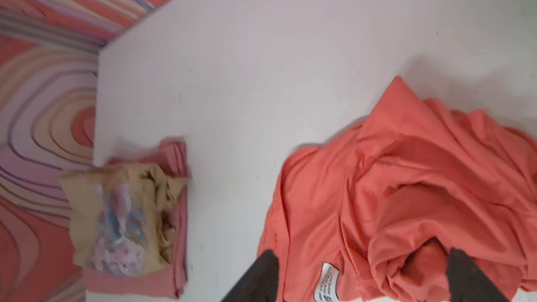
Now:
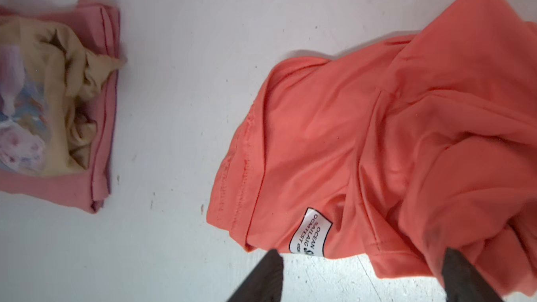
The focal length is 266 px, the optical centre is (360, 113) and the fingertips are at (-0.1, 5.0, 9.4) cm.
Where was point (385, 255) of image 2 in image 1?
[364, 283]
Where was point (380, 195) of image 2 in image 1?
[358, 240]
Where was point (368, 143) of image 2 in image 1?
[344, 204]
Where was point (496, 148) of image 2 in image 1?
[422, 189]
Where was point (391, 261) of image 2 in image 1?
[369, 287]
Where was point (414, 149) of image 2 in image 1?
[378, 201]
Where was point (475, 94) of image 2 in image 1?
[401, 157]
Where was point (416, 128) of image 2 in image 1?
[375, 187]
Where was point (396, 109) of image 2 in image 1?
[360, 176]
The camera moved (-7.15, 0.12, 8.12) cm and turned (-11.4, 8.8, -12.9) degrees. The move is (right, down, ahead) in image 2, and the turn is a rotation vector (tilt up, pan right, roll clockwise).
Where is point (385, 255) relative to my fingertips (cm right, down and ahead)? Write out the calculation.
Same point in image 1: (364, 283)
Lens distortion: small
Corrected for the turn = (364, 283) rotated by (11.4, -8.8, 12.9) degrees = (295, 211)
Parallax in x = 295 - 385 = -90 px
Pixels from centre = 295 - 360 = -65 px
Depth = (focal length · move right - pixels from centre · move ahead) / parallax = (266 · (-7.15) - (-65) · 8.12) / (-90) = (-1901.9 - (-527.8)) / (-90) = -1374.1 / (-90) = 15.3 cm
Right of the camera ≈ 1.4 cm
Down from the camera ≈ 7.7 cm
Offset = (right, down, depth) - fingertips = (1.4, 7.7, 15.3) - (-0.1, 5.0, 9.4) = (1.5, 2.7, 5.9) cm
Between the fingers? no
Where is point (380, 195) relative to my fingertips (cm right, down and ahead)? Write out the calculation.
Same point in image 1: (358, 240)
Lens distortion: small
Corrected for the turn = (358, 240) rotated by (11.4, -8.8, 12.9) degrees = (297, 174)
Parallax in x = 297 - 380 = -83 px
Pixels from centre = 297 - 360 = -63 px
Depth = (focal length · move right - pixels from centre · move ahead) / parallax = (266 · (-7.15) - (-63) · 8.12) / (-83) = (-1901.9 - (-511.56)) / (-83) = -1390.34 / (-83) = 16.8 cm
Right of the camera ≈ 1.2 cm
Down from the camera ≈ 4.9 cm
Offset = (right, down, depth) - fingertips = (1.2, 4.9, 16.8) - (-0.1, 5.0, 9.4) = (1.3, -0.1, 7.4) cm
Between the fingers? no
